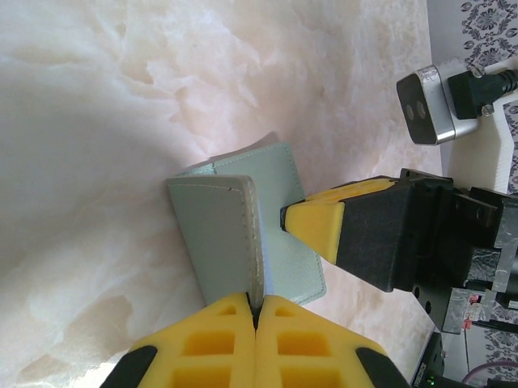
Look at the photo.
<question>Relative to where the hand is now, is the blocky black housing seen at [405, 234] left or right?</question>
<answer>right</answer>
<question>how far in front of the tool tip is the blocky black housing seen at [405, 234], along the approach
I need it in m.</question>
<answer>0.072</answer>
